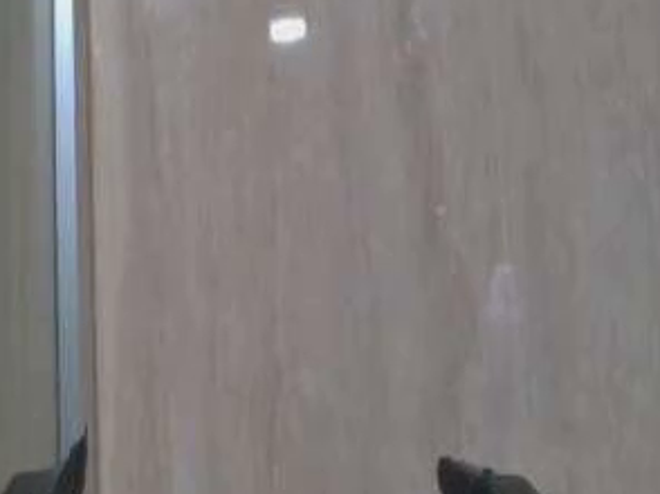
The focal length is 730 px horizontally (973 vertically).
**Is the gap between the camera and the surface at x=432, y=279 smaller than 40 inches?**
Yes

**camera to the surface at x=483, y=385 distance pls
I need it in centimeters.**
About 71.7 centimeters

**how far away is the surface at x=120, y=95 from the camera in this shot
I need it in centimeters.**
About 73.0 centimeters

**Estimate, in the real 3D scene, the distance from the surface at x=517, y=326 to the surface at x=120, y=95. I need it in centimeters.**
About 43.1 centimeters

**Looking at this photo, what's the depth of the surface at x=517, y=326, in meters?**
About 0.725 meters

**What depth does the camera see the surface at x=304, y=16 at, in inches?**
About 30.1 inches

